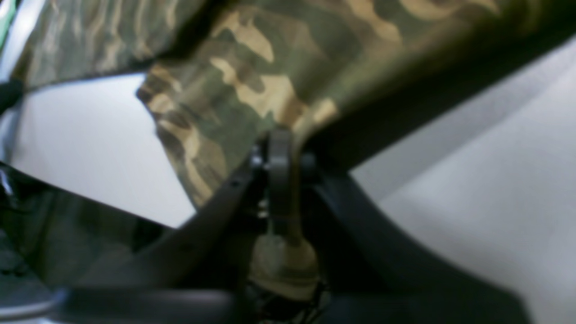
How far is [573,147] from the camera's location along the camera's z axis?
0.07 m

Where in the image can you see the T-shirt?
(252, 85)
